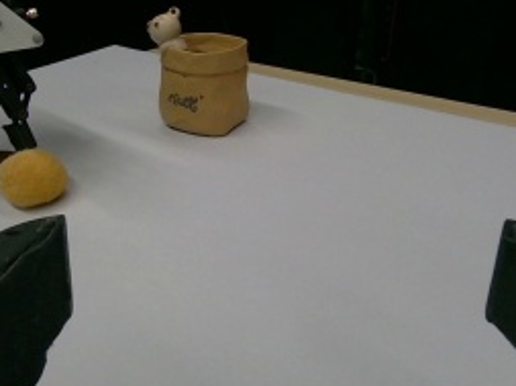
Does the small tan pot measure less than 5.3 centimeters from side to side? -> no
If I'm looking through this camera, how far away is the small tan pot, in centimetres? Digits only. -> 38.3
